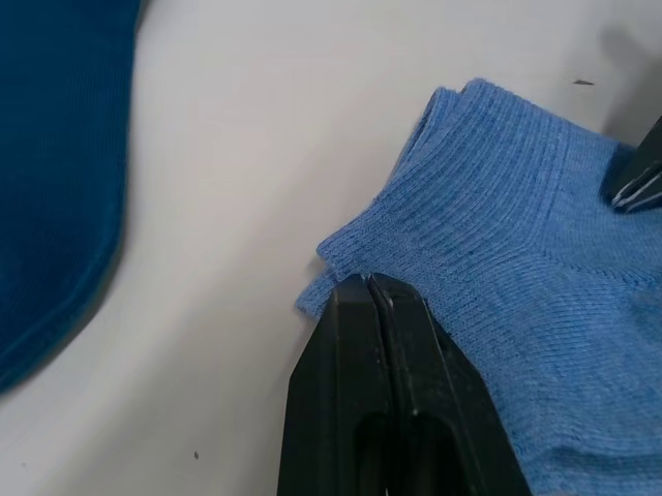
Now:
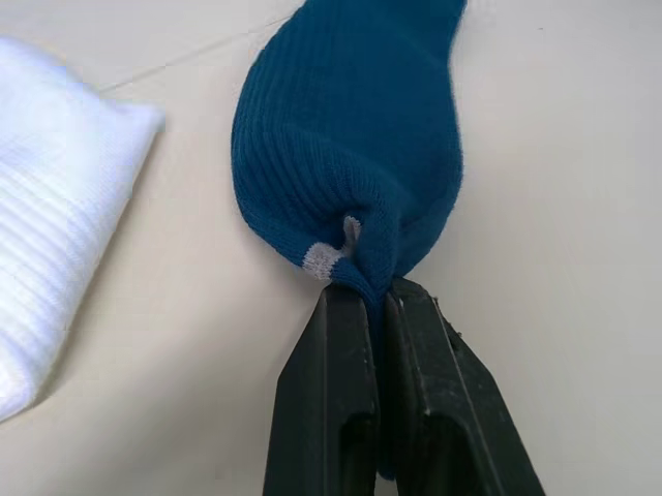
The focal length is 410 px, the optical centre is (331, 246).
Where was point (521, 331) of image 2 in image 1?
[199, 282]
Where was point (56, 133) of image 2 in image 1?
out of view
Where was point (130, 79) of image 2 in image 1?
out of view
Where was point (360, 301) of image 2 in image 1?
on the gripper
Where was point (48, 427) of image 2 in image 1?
out of view
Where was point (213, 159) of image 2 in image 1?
out of view
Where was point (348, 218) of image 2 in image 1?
out of view
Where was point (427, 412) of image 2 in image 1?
on the gripper
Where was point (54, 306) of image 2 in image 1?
out of view
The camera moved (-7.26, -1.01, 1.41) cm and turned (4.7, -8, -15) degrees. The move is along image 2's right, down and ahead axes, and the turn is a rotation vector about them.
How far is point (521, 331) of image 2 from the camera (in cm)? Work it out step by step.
In image 1: (199, 282)
Lens distortion: small
Without the rotation = (199, 282) rotated by (-4.7, 8, 15) degrees = (250, 287)
Parallax in x = 250 - 521 = -271 px
Pixels from centre = 250 - 331 = -81 px
Depth = (focal length * move right - pixels from centre * move ahead) / parallax = (410 * (-7.26) - (-81) * 1.41) / (-271) = (-2976.6 - (-114.21)) / (-271) = -2862.39 / (-271) = 10.6 cm
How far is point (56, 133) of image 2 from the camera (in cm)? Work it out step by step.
In image 1: out of view, so can't triangulate
Estimated depth: about 12.7 cm
